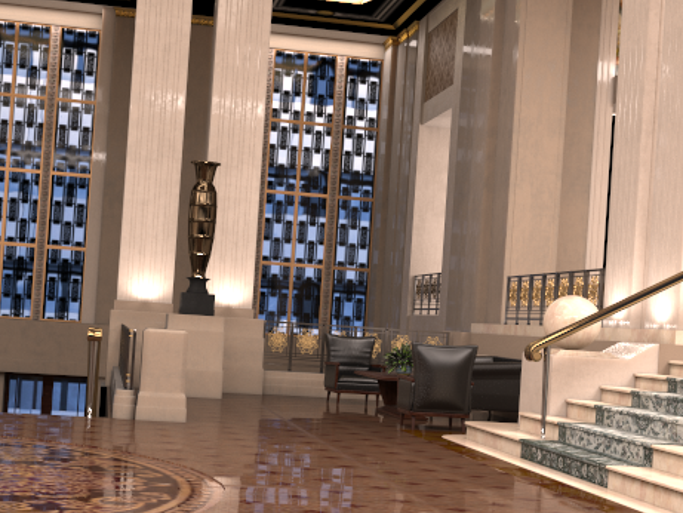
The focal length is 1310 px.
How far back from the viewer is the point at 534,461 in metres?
9.83

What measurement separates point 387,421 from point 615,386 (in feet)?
9.64

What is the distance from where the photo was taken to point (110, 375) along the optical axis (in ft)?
53.6

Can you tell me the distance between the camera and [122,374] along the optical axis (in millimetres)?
13307

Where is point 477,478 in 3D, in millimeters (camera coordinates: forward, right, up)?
(8525, 896, -1458)

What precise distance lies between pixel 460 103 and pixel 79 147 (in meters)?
7.78

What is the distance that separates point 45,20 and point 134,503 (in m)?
18.8

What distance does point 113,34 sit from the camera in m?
23.6

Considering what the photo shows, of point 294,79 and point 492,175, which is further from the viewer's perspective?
point 294,79

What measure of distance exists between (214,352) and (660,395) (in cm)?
673

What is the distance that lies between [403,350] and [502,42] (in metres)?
5.45

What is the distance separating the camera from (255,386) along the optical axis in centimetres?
1666

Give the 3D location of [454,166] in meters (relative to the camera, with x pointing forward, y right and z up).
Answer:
(19.90, 1.71, 1.36)

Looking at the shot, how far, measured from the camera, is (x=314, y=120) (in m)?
24.7

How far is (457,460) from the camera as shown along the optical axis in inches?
380

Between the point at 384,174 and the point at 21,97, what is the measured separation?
22.1 ft

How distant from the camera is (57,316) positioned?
23732mm

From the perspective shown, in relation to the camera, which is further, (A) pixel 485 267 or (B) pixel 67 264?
(B) pixel 67 264

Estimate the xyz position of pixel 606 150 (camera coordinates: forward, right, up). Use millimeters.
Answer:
(17998, 3651, 1453)

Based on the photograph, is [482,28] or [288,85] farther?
[288,85]

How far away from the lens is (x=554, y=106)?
56.1 feet

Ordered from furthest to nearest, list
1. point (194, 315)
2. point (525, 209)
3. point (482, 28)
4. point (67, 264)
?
point (67, 264) > point (482, 28) > point (525, 209) > point (194, 315)

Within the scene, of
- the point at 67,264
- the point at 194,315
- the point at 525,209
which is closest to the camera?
the point at 194,315
